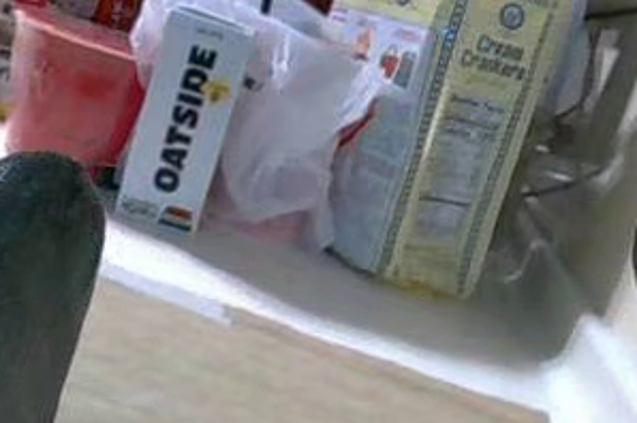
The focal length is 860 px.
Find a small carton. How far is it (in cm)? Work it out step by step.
Position in the image: (202, 60)
Endpoints: (155, 223), (214, 16)
Span in the image = √((214 - 155)² + (223 - 16)²) = 215 px
Real span ≈ 11.4 cm
Distance from the camera = focal length × real span / span in the image = 860 × 11.4 / 215 = 45.6 cm
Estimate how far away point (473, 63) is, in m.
0.46
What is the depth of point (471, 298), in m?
0.50
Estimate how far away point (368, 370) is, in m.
0.35
